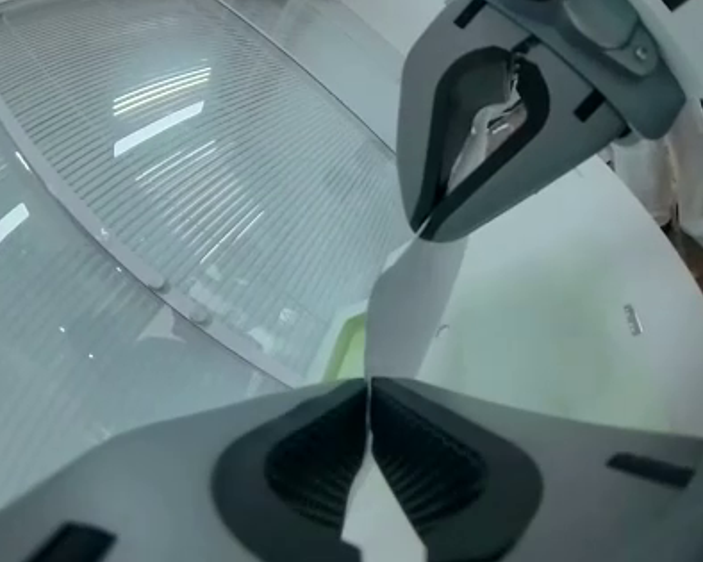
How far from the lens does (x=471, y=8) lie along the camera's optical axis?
75 mm

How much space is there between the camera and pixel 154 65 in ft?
1.691

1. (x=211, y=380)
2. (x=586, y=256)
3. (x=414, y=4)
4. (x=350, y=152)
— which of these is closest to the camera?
(x=586, y=256)

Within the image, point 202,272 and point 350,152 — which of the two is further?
point 350,152

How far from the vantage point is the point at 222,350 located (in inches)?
17.65

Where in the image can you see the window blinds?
(152, 154)

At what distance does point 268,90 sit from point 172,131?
415 mm

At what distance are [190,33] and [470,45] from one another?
110.4 centimetres

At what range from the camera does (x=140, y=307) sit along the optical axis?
0.385 m

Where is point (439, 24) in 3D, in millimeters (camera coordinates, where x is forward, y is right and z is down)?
(85, 38, -114)

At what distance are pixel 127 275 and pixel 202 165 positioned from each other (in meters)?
0.299

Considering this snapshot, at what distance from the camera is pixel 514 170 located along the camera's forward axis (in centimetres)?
9.7

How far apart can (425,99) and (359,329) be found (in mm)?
459

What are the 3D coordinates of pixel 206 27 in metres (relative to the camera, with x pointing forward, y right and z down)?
(0.679, -0.560, -0.913)

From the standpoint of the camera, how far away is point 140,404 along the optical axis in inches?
13.30

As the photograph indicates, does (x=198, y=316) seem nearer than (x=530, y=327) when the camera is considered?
No

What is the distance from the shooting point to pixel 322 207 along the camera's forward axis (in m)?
0.723

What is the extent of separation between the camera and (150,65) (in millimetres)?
509
